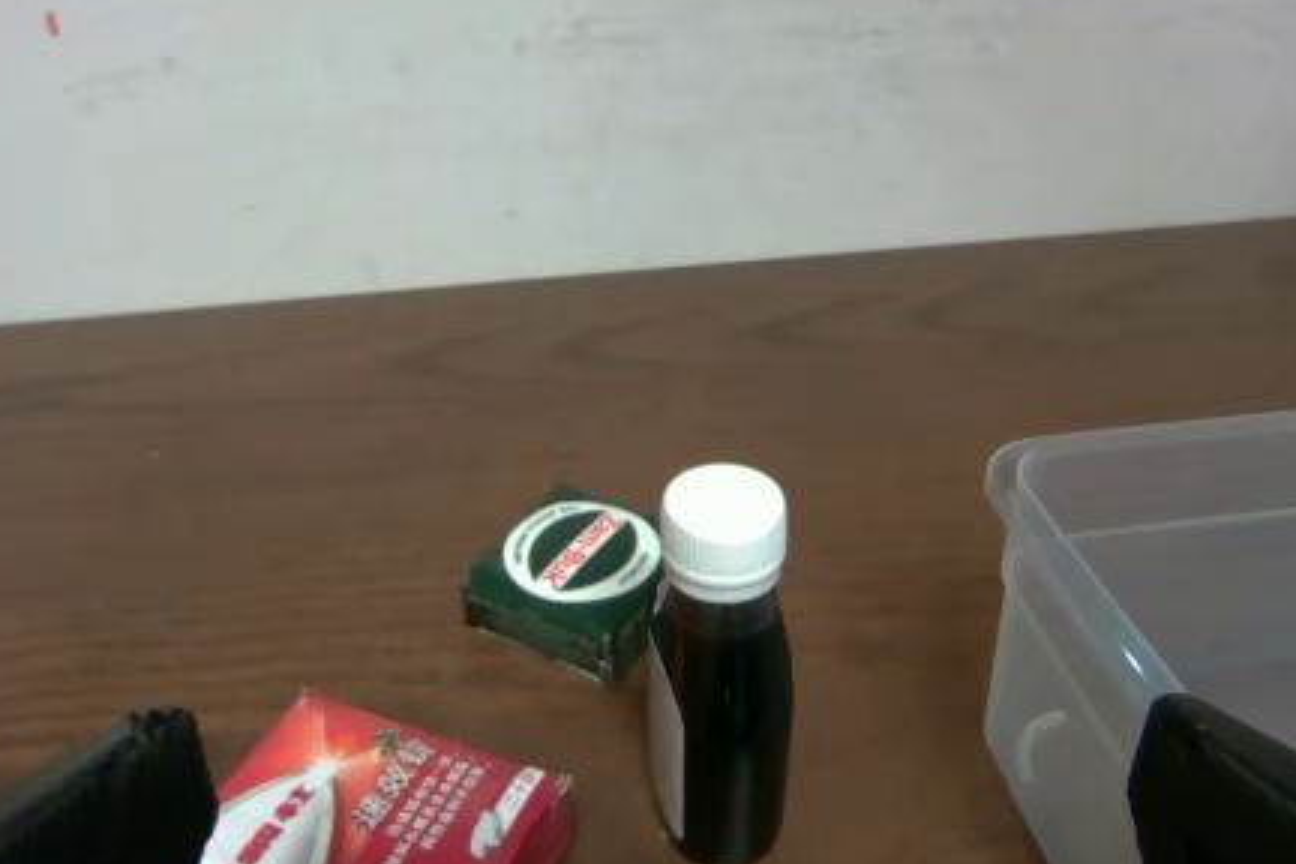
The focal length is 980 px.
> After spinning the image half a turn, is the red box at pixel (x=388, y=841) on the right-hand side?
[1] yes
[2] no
1
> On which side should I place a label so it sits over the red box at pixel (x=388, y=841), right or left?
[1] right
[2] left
2
